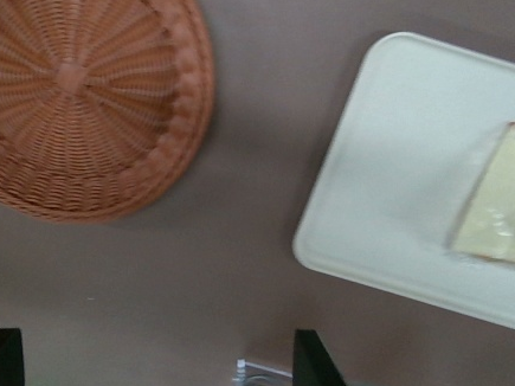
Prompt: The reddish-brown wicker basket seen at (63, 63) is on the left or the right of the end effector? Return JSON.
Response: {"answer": "left"}

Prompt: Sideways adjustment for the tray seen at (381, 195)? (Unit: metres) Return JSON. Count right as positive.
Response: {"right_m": 0.215}

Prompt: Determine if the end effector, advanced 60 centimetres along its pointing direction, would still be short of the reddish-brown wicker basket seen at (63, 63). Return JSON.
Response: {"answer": false}

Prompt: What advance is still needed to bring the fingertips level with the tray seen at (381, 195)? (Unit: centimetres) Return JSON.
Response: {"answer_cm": 33.4}

